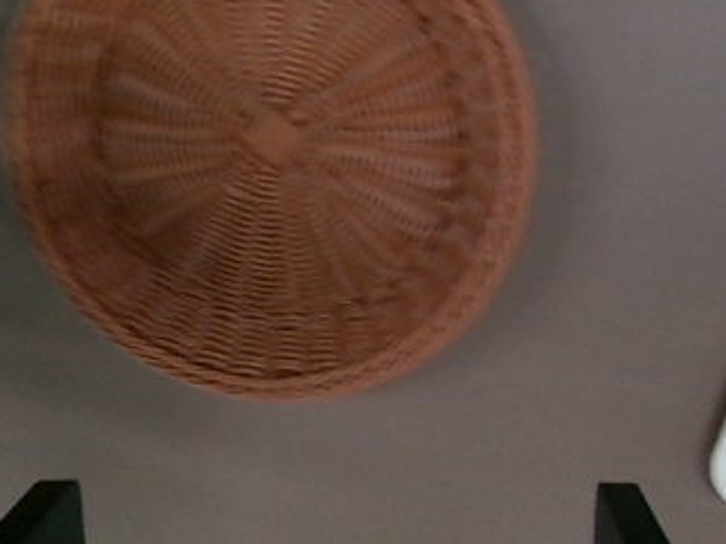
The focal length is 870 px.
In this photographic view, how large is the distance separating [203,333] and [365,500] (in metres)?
0.16

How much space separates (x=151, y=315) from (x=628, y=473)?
1.025ft

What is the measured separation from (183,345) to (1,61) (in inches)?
7.98

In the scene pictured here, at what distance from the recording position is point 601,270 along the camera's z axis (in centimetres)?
51.3

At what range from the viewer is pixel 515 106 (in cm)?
43.6

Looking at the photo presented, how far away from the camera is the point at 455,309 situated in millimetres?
476

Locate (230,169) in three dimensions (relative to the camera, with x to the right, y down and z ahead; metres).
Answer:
(-0.078, -0.061, 0.516)

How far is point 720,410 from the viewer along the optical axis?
1.743ft

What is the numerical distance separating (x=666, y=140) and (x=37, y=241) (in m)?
0.36

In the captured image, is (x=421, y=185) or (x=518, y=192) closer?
(x=518, y=192)

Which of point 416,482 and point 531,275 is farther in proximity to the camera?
point 416,482

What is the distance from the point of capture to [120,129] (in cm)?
52.0

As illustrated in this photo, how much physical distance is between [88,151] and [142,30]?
0.08 m

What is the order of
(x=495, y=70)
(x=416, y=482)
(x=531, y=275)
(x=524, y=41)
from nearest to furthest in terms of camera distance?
(x=495, y=70) < (x=524, y=41) < (x=531, y=275) < (x=416, y=482)

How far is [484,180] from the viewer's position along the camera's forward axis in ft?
1.54

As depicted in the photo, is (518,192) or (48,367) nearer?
(518,192)

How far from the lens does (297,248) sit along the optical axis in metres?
0.52

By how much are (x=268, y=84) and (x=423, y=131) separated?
92mm

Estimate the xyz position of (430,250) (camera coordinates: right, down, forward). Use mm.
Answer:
(40, -13, 508)

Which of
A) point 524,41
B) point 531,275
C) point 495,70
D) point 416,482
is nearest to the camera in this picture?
point 495,70

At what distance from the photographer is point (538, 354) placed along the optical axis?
537mm

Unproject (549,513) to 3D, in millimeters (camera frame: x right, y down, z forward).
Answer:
(122, 157, 573)

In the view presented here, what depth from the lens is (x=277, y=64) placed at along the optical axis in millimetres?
489
